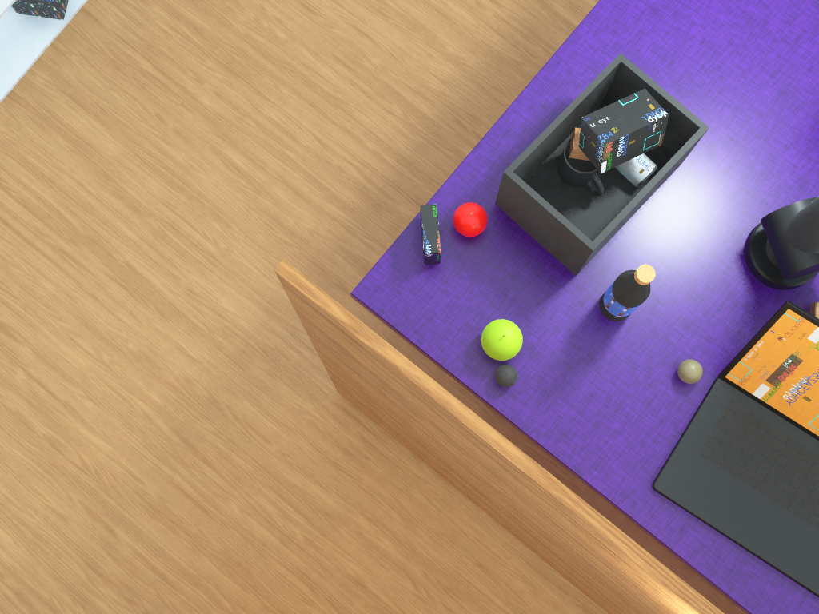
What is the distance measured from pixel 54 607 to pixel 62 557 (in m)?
0.118

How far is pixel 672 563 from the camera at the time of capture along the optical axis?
243.5cm

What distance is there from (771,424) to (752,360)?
0.429 ft

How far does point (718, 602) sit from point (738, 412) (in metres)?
0.886

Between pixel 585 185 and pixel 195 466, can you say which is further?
pixel 195 466

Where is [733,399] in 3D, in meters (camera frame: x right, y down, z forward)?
(0.569, 0.163, 1.739)

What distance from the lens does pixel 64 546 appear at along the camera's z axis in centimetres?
244.1

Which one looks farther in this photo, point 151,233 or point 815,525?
point 151,233

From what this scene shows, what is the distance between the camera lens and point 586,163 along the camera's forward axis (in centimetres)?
183.8

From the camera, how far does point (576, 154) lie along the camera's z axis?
5.712ft

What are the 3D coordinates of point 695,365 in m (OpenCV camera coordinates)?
(0.498, 0.102, 1.722)

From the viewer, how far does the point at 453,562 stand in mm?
2435

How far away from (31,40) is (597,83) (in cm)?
174.1

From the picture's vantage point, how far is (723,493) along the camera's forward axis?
1704 millimetres

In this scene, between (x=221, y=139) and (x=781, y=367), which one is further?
(x=221, y=139)

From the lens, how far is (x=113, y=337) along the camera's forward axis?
2554 mm

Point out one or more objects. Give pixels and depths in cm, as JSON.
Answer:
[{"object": "laptop", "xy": [759, 449], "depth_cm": 171.9}, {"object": "box", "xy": [430, 234], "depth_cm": 174.0}]

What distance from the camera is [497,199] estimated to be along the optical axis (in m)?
1.799
